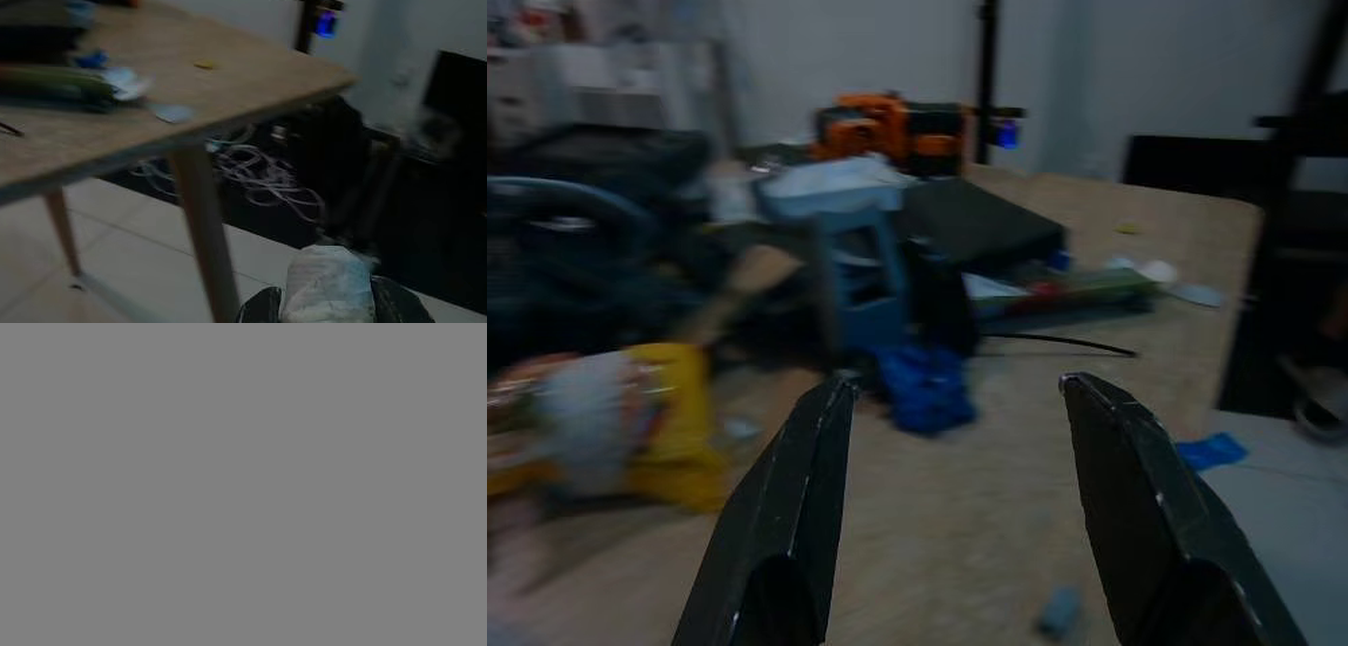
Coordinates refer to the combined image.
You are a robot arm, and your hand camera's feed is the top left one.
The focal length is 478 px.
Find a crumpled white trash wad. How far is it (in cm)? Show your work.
Location: (325, 305)
Edges: (280, 309), (374, 309)
Span in the image = 374 - 280 = 94 px
Physical span ≈ 1.9 cm
Distance from the camera = focal length × physical span / span in the image = 478 × 1.9 / 94 = 9.7 cm
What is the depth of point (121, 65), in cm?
46.8
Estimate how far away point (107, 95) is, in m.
0.368
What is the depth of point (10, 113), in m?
0.352
